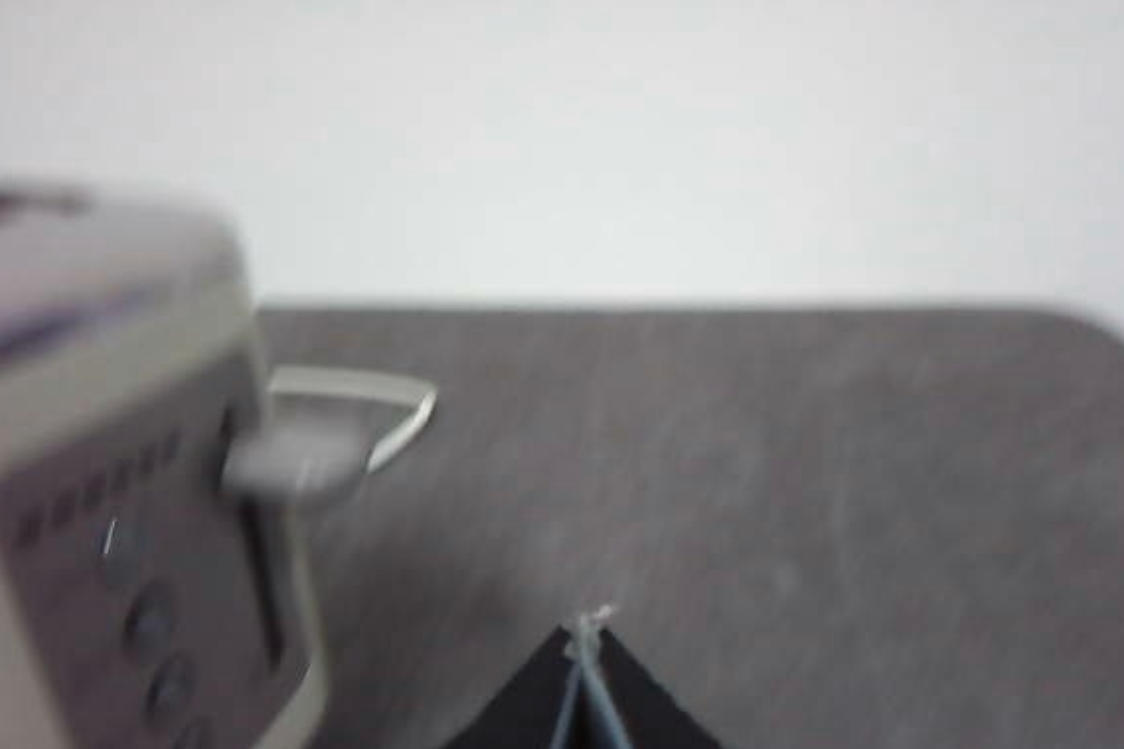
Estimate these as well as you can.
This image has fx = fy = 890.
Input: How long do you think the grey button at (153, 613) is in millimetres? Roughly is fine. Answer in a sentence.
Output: I'd put the grey button at (153, 613) at 18mm.
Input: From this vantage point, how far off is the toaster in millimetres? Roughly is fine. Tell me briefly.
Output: About 195mm.
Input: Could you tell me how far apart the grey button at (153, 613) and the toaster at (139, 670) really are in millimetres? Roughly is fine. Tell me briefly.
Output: Approximately 13mm.
